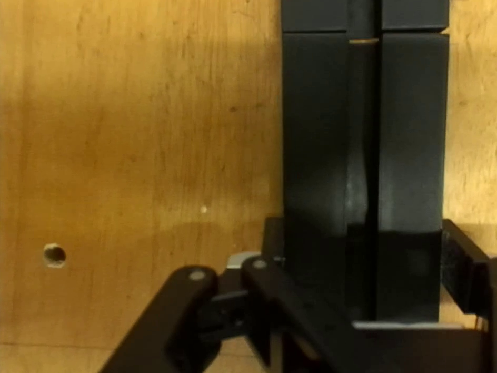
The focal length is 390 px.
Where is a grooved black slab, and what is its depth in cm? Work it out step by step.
Pixel: (414, 85)
Endpoints: (379, 175), (443, 177)
Apparent span = √((443 − 379)² + (177 − 175)²) = 64 px
True span ≈ 2.5 cm
Distance = focal length × true span ÷ apparent span = 390 × 2.5 ÷ 64 = 15.2 cm
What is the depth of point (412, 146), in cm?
15.2
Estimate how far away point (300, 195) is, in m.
0.153
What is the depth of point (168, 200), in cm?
16.7
